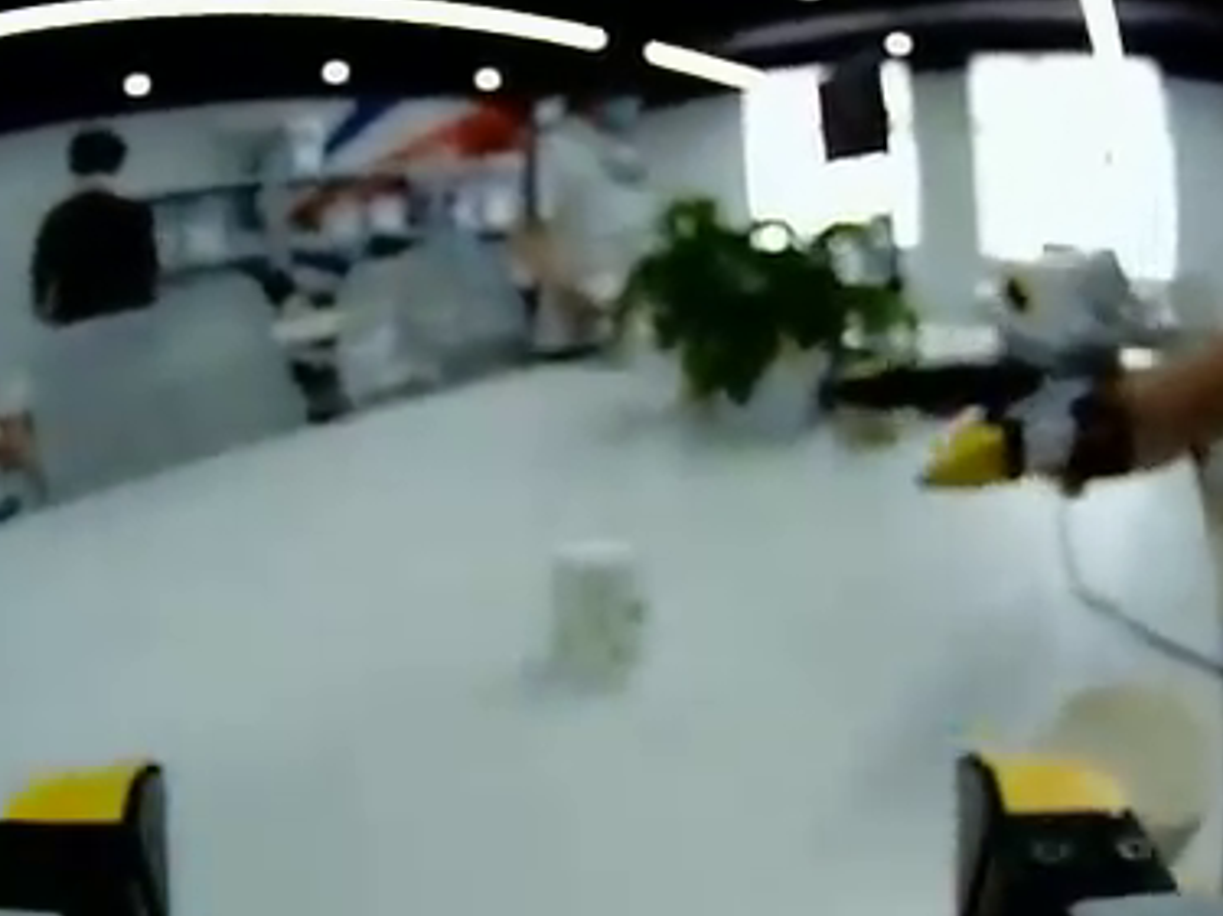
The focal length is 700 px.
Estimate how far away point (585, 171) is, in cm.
154.6
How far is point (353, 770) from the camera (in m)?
0.350
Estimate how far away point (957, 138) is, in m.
4.297
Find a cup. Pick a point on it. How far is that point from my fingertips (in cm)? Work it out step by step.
Where the fingertips would meet: at (527, 740), depth ~ 12.4 cm
Cup: at (598, 598), depth ~ 39.3 cm
Ahead = object depth - fingertip depth = 39.3 - 12.4 = 26.9 cm
Right of the fingertips ~ 3.5 cm
Down from the fingertips ~ 2.1 cm
Total distance = sqrt(ahead**2 + right**2 + down**2) = sqrt(26.9**2 + 3.5**2 + 2.1**2) = 27.2 cm
